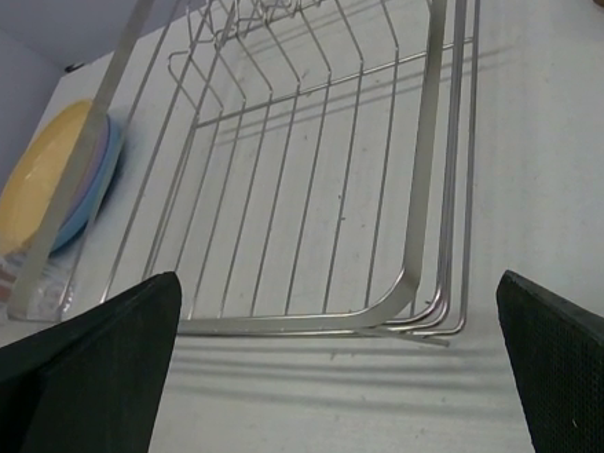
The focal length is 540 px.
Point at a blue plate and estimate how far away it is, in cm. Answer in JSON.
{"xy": [110, 157], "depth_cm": 58.4}
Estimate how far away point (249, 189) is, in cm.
45.1
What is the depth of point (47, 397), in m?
0.082
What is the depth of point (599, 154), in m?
0.293
